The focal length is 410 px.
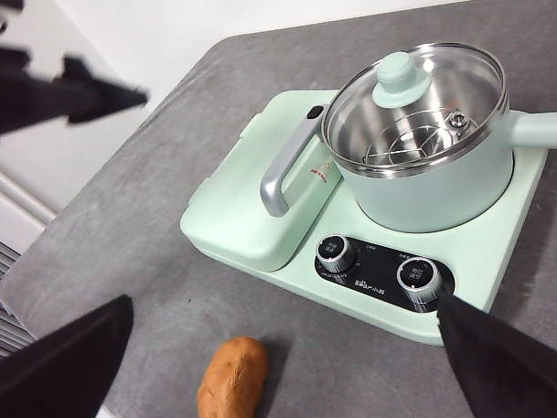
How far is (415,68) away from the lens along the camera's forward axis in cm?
33.4

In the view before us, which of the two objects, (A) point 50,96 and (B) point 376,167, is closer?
(A) point 50,96

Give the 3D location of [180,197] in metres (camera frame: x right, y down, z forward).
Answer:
(-0.168, -0.020, 0.710)

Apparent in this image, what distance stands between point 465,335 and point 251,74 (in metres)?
0.85

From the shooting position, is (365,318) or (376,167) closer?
(376,167)

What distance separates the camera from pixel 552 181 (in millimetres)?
410

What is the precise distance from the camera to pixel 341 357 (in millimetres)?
401

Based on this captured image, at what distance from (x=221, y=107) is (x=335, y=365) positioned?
600 mm

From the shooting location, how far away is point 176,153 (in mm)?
815

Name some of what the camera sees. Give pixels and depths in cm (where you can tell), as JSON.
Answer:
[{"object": "glass lid", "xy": [413, 99]}, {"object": "potato", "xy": [234, 383], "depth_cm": 38.4}]

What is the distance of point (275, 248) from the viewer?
1.367ft

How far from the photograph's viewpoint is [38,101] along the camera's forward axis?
0.28 metres

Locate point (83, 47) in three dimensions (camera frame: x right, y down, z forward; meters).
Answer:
(-0.652, -0.543, 1.397)

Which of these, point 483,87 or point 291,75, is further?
point 291,75

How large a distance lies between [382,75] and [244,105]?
504 mm

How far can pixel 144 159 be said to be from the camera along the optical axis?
85.8 cm

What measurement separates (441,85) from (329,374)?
28.5 cm

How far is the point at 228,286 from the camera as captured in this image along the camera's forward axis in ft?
1.73
